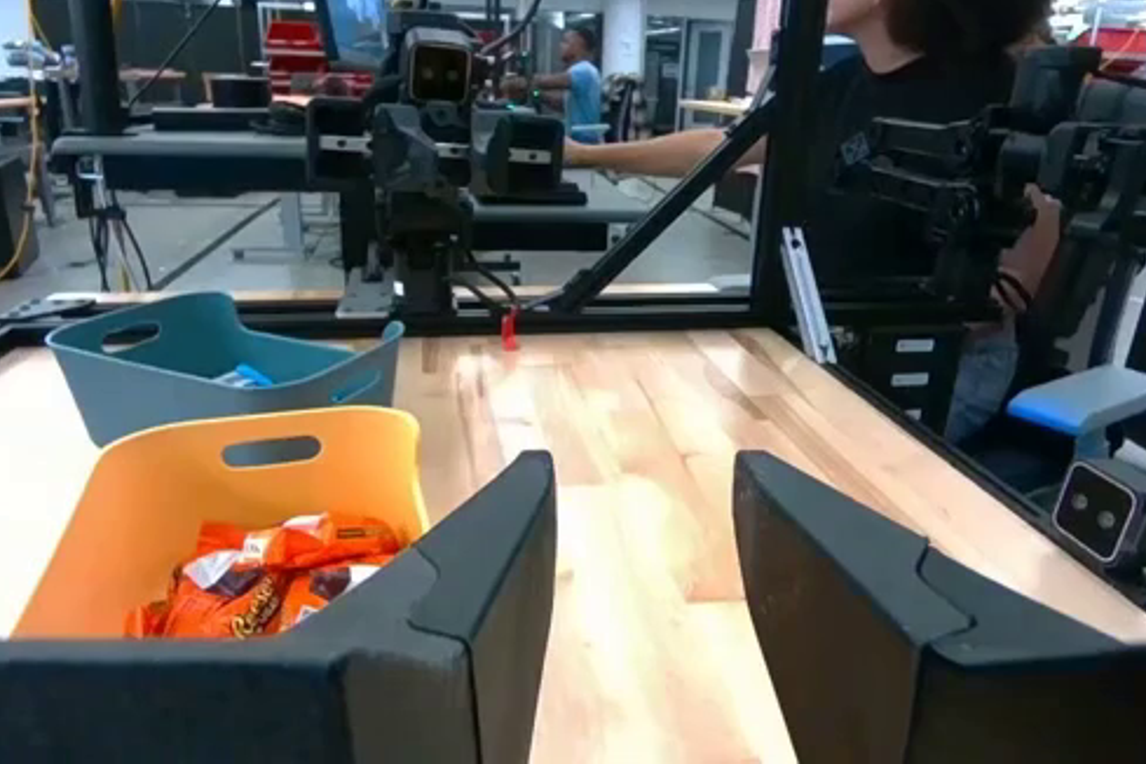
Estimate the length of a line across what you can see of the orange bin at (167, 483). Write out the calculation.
Real size ≈ 15.9 cm
Opposite edges: (49, 560), (417, 440)
Size in pixels = √((417 − 49)² + (560 − 440)²) = 387 px
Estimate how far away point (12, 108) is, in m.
4.201
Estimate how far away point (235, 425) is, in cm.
37.3
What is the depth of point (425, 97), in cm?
56.8
